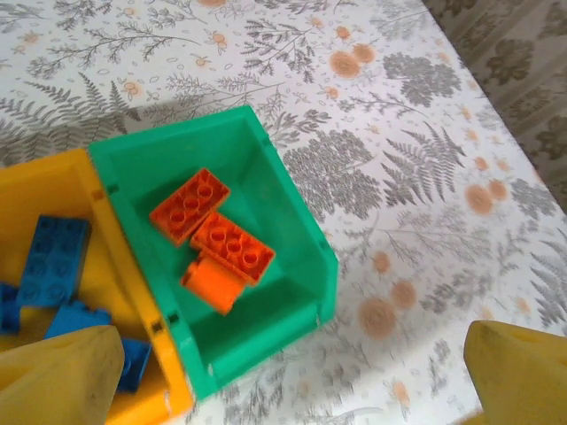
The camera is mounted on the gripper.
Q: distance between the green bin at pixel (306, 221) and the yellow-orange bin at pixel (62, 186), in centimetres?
16.6
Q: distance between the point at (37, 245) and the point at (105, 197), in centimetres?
7.5
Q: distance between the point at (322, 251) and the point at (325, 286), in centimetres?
2.9
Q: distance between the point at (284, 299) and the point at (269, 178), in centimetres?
10.9
